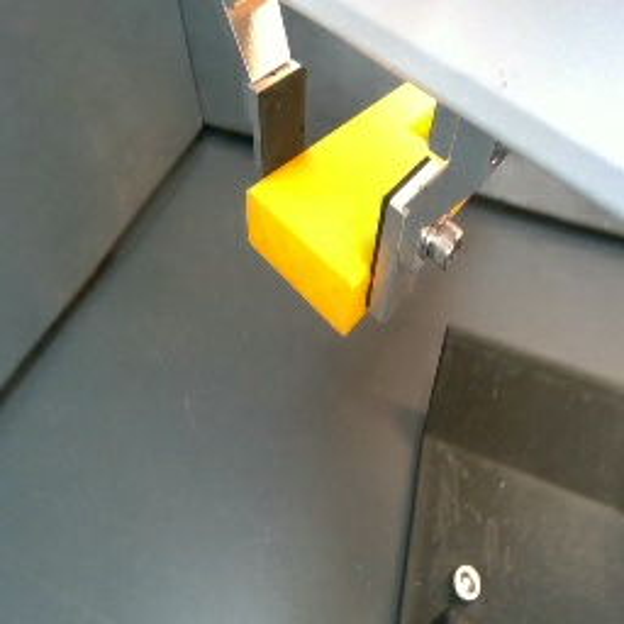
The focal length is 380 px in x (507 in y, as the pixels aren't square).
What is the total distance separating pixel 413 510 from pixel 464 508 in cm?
2.2

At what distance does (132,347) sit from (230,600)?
11.7 cm

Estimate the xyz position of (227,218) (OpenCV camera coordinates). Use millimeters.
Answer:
(-54, -51, 269)

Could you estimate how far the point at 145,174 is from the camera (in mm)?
268

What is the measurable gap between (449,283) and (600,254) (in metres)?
0.107

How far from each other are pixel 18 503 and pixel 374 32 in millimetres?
205

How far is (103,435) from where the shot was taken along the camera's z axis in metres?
0.189

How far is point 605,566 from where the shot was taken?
153 millimetres

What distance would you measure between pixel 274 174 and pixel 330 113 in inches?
5.98

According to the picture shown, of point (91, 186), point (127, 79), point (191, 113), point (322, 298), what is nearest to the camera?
point (322, 298)

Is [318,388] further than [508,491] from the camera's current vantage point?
Yes

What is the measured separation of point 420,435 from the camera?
0.189 meters

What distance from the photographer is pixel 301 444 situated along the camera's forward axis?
0.187 m

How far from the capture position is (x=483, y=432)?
0.174 meters

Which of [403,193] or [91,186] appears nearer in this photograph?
[403,193]

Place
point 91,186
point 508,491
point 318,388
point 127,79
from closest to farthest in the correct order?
point 508,491 → point 318,388 → point 91,186 → point 127,79

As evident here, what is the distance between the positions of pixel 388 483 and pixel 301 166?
11.5 cm

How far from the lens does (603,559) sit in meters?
0.155

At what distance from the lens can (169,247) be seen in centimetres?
25.5

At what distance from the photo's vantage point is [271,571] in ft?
0.523

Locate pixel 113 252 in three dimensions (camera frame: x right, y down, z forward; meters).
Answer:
(-0.128, -0.031, 0.253)

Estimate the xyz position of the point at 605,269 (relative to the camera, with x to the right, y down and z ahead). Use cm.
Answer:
(19.4, -2.2, 24.4)

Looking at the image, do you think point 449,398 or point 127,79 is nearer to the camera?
point 449,398
